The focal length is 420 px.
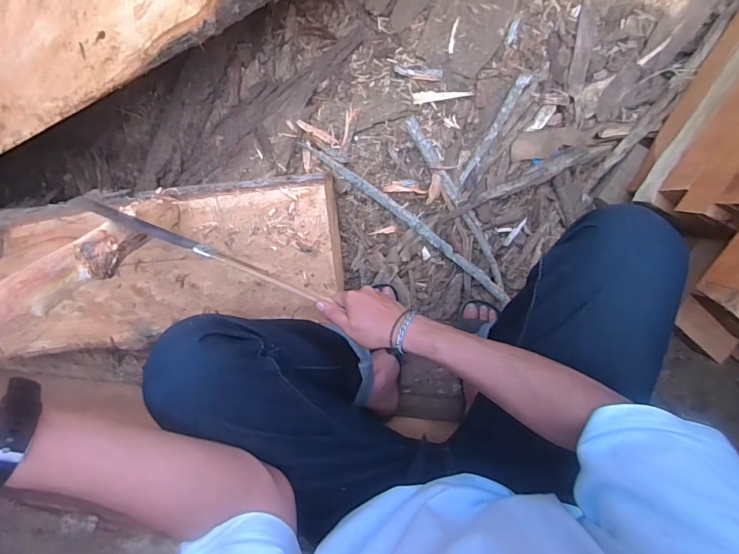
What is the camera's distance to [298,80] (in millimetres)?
855

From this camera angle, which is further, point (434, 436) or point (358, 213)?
point (358, 213)

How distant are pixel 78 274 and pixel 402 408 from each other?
2.046 ft

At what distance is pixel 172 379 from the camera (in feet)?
1.27

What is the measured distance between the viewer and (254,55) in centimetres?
86.2

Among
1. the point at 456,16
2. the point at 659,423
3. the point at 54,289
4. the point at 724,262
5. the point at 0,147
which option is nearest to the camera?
the point at 659,423

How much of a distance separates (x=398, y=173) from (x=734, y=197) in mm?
556

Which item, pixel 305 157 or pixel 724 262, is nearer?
pixel 724 262

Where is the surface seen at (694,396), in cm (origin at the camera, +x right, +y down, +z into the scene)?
(81.2, 29.9, 104.7)

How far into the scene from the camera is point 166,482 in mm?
350

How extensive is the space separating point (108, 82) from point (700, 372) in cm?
131.4

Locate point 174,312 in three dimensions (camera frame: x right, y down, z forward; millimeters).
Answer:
(-367, 66, 777)

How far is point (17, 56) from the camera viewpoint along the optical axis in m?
0.58

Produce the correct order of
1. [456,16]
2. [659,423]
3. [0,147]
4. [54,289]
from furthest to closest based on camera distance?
[456,16] > [0,147] > [54,289] > [659,423]

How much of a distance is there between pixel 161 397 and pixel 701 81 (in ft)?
3.24

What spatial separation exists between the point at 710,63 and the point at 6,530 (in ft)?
5.02

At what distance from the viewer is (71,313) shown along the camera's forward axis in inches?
30.03

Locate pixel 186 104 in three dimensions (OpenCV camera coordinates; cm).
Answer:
(-37.7, -35.5, 85.2)

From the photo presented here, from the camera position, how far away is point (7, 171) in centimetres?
100.6

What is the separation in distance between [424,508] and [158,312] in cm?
60.5

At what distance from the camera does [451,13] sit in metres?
0.81

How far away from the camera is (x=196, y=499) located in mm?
363
